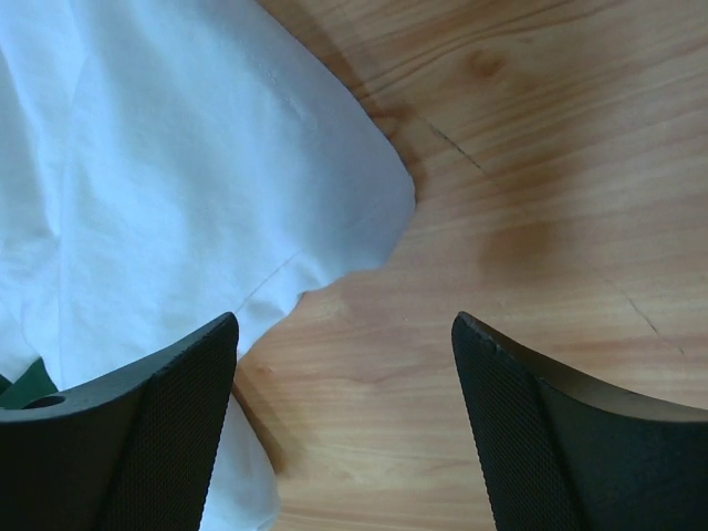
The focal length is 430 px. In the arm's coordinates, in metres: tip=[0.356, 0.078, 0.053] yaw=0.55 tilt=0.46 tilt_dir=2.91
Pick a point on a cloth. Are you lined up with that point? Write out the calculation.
Cloth: pixel (193, 174)
Spot straight below the gripper: (373, 273)
Gap right in the image ≈ -0.065 m
Gap up in the image ≈ 0.041 m
Image right, in the arm's axes = (cos(yaw), sin(yaw)) = (cos(0.55), sin(0.55)) = (0.853, 0.523)
Image up, in the arm's axes = (-sin(yaw), cos(yaw)) = (-0.523, 0.853)
Move = gap right × image right + gap up × image up = -0.065 × (0.853, 0.523) + 0.041 × (-0.523, 0.853) = (-0.077, 0.001) m
New position = tip + move = (0.356, 0.078) + (-0.077, 0.001) = (0.279, 0.079) m
Length of the move = √((-0.077)² + 0.001²) = 0.077 m
Lined up (within 0.02 m)? 0.077 ≥ 0.02, so no
